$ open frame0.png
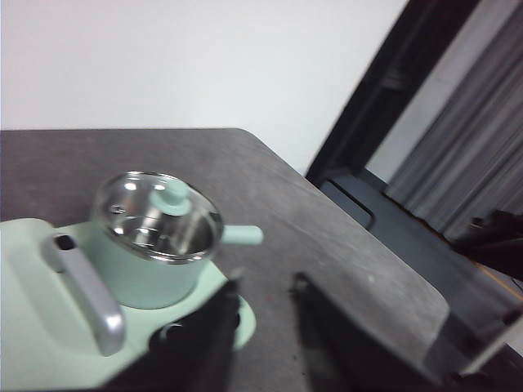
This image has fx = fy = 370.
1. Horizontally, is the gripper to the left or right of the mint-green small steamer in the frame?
Right.
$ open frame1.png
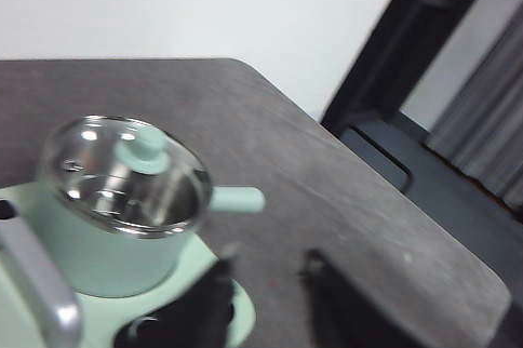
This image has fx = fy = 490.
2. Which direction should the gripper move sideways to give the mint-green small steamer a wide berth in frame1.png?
Right.
